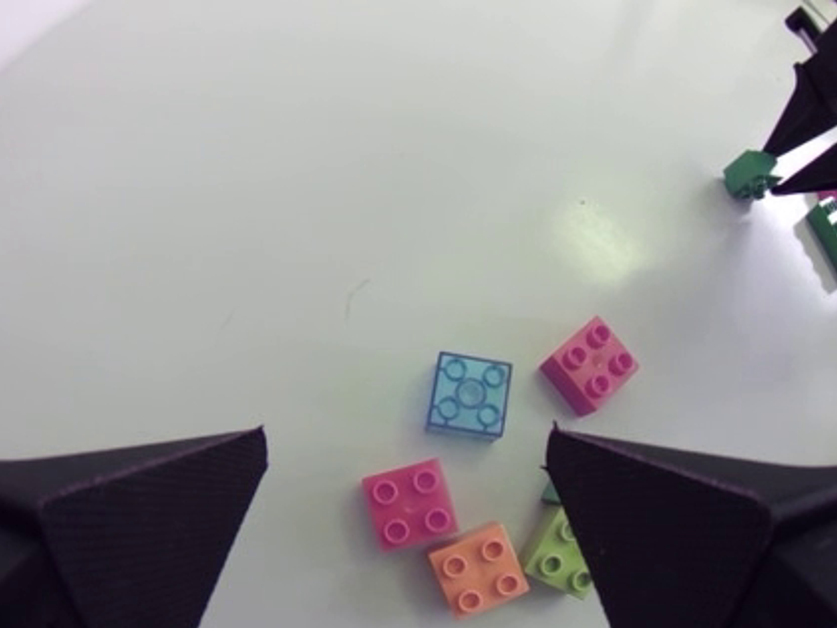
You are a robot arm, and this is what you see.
> What's the camera depth reading for the orange brick near 478,573?
[A] 4.6 cm [B] 8.4 cm [C] 15.3 cm [D] 28.1 cm
C
> How wide is the blue brick near 470,378, so I know how far to open the claw?
[A] 3.1 cm [B] 1.7 cm
A
> Give me the depth of the green brick near 553,563.
[A] 28.9 cm [B] 15.3 cm [C] 8.1 cm
B
> How far off is the blue brick near 470,378 from whoever took this picture?
[A] 61.0 cm [B] 18.0 cm [C] 33.2 cm
B
> What's the range from the camera to the pink small brick near 408,495?
[A] 25.2 cm [B] 16.5 cm
B
